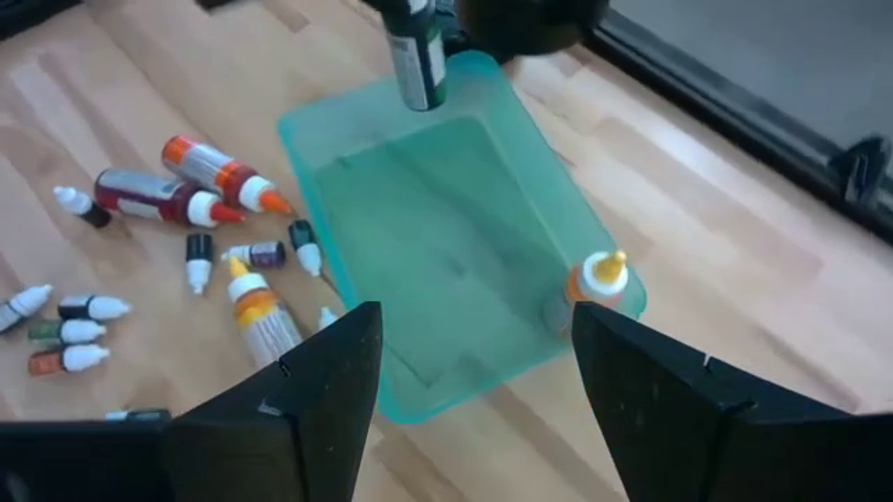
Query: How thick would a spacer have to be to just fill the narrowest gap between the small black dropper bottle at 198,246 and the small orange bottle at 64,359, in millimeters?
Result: 70 mm
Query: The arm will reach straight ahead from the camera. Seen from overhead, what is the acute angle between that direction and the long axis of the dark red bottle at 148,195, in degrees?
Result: 80°
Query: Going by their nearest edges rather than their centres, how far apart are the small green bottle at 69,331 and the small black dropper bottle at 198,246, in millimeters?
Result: 66 mm
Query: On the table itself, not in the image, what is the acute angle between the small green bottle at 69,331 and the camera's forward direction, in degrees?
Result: 83°
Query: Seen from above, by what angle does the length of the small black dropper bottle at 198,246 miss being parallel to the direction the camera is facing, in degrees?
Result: 12°
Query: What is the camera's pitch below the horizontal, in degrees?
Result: 65°
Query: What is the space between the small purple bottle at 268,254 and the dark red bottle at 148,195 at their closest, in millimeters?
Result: 22 mm
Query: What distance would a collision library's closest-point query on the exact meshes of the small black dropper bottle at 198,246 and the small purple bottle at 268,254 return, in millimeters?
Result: 9 mm
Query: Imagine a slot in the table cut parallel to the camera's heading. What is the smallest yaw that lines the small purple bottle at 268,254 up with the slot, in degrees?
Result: 86°
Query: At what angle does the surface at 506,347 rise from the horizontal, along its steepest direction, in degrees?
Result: 0°
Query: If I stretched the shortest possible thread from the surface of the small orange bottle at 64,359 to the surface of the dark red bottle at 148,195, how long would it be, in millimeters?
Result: 101 mm
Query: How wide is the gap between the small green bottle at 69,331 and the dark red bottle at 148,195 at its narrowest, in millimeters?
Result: 85 mm
